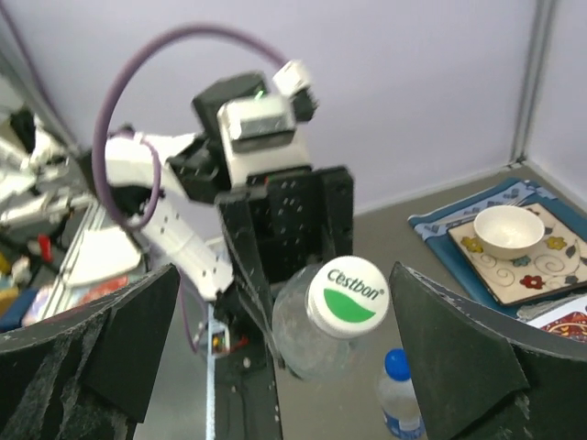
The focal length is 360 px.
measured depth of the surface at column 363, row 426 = 56 centimeters
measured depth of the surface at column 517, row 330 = 8 centimeters
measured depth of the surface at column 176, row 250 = 60 centimeters
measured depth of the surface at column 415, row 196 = 91 centimeters
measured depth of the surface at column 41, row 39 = 62 centimeters
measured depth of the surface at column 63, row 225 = 131 centimeters
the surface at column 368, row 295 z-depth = 14 centimeters
